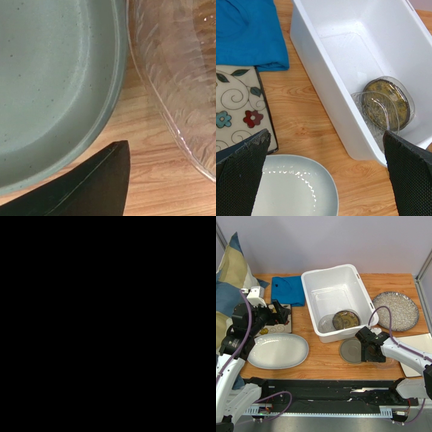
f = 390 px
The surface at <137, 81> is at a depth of 15.8 cm.
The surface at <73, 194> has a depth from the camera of 9.8 cm.
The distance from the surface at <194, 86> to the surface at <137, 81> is 2.4 cm.
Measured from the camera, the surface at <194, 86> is 15.8 cm away.
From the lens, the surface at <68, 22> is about 14.7 cm away.
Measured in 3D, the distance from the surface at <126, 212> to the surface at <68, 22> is 10.1 cm.
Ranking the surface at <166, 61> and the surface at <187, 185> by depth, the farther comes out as the surface at <187, 185>.
